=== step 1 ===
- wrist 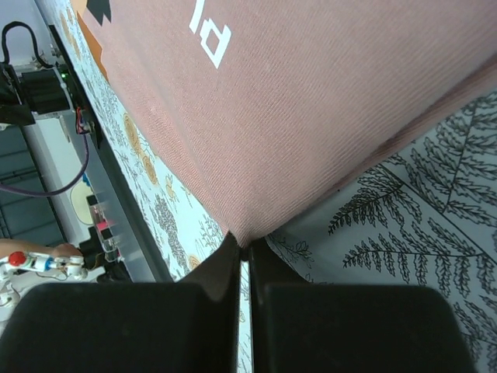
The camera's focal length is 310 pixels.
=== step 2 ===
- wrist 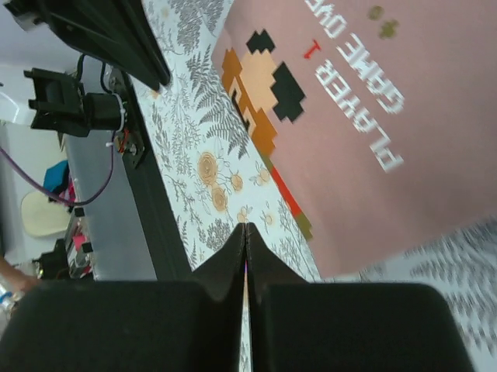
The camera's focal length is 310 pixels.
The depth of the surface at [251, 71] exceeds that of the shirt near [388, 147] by 7 cm.
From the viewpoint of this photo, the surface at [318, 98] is 21 cm away.
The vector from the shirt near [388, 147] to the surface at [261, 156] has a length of 10 cm.
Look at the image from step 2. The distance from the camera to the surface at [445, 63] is 15 cm.
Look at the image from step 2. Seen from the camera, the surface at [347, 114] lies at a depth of 19 cm.
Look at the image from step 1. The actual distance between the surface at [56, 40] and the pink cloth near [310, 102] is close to 51 cm.
